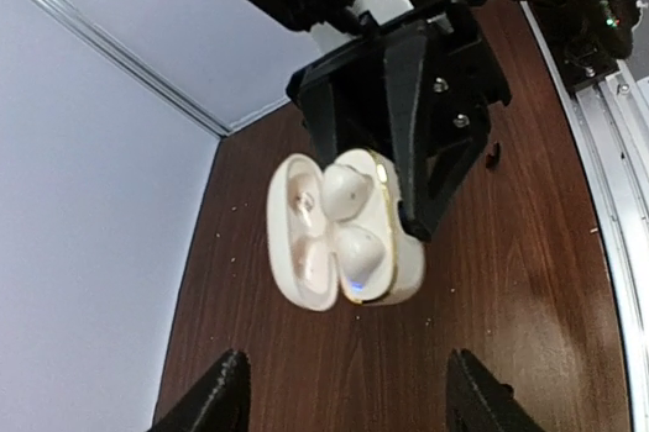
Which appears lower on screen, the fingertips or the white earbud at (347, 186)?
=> the fingertips
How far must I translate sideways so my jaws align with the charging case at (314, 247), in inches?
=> left: 0.4
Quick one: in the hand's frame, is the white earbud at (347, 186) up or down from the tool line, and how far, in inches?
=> up: 0.9
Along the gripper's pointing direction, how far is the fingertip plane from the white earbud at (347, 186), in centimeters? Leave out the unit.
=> 5.4
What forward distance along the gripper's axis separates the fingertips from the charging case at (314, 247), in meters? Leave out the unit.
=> 0.047
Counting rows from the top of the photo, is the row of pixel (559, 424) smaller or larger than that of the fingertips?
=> larger
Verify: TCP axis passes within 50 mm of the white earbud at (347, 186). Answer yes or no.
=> yes
